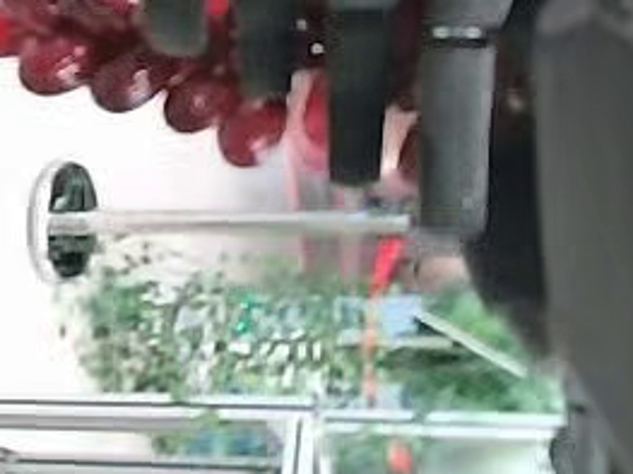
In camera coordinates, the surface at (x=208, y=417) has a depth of 119.0cm.
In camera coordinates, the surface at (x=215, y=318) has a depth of 184.8cm.
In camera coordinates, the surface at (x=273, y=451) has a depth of 118.2cm.
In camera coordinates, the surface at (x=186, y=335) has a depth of 184.6cm.
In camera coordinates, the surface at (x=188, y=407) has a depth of 119.5cm.
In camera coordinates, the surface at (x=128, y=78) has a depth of 18.1cm.
